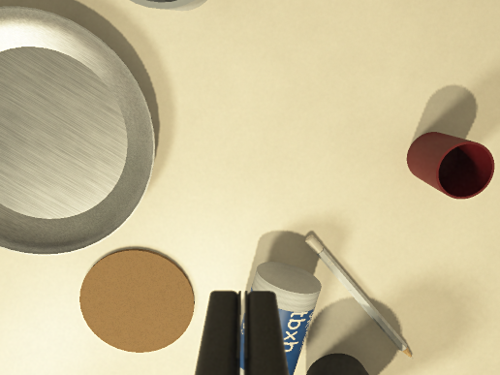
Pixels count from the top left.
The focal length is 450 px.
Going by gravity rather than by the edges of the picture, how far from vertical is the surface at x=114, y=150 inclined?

90 deg

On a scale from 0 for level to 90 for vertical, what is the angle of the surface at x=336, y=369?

82 deg

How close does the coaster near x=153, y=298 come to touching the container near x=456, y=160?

19.5 centimeters

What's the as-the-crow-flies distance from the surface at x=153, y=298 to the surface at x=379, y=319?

18.8 centimeters

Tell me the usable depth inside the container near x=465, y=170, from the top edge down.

4.7 centimeters

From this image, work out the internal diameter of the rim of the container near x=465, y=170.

3.5 centimeters

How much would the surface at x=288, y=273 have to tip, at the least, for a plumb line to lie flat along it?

0 deg

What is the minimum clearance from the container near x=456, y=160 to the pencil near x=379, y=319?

8.9 centimeters

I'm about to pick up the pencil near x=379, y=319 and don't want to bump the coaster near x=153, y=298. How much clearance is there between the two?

10.0 centimeters

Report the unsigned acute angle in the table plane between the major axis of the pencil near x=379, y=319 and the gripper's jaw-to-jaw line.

49 deg

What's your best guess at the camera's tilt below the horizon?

76 deg

